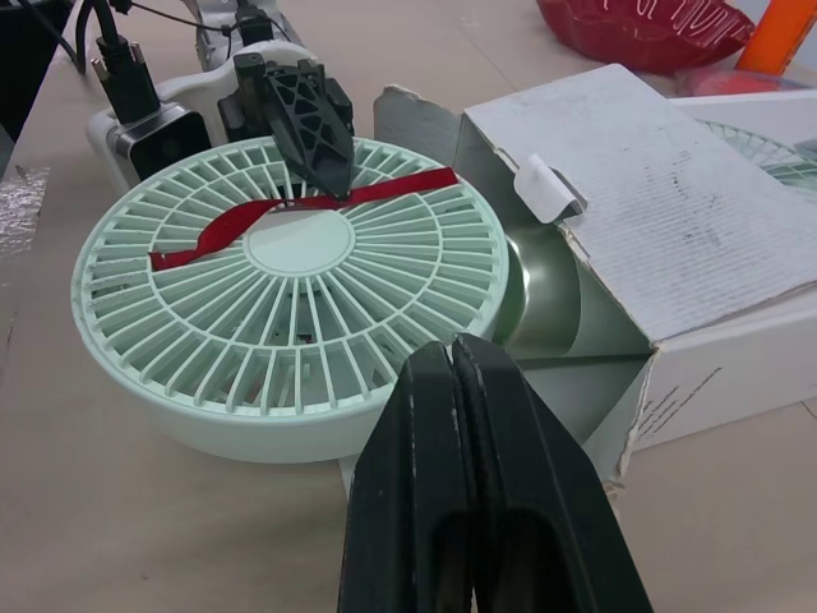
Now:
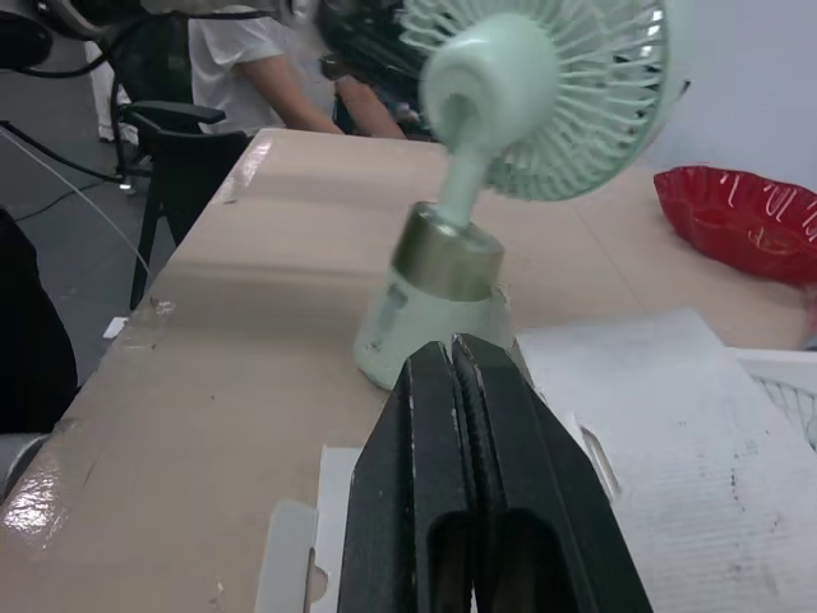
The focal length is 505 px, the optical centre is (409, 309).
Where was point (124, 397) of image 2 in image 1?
[43, 270]
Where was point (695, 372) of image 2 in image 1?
[626, 107]
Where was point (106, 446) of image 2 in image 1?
[45, 317]
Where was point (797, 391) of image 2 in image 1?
[702, 120]
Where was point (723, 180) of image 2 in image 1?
out of view
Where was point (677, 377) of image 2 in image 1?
[612, 114]
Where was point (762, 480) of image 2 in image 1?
[696, 175]
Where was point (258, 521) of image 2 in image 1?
hidden
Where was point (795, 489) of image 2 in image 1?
[721, 176]
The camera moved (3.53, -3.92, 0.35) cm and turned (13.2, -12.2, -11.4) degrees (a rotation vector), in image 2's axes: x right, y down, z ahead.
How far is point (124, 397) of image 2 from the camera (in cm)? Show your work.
Same point in image 1: (43, 270)
Lens distortion: small
Without the rotation = (43, 270) rotated by (-13.2, 12.2, 11.4) degrees = (190, 331)
Parallax in x = 190 - 124 = 66 px
Pixels from centre = 190 - 409 = -219 px
Depth = (focal length * move right - pixels from centre * move ahead) / parallax = (505 * 3.53 - (-219) * 0.35) / 66 = (1782.65 - (-76.65)) / 66 = 1859.3 / 66 = 28.2 cm
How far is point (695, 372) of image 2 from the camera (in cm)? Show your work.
Same point in image 1: (626, 107)
Lens distortion: small
Without the rotation = (626, 107) rotated by (-13.2, 12.2, 11.4) degrees = (779, 275)
Parallax in y = 275 - 372 = -97 px
Pixels from centre = 275 - 309 = -34 px
Depth = (focal length * move down - pixels from centre * move ahead) / parallax = (505 * (-3.92) - (-34) * 0.35) / (-97) = (-1979.6 - (-11.9)) / (-97) = -1967.7 / (-97) = 20.3 cm
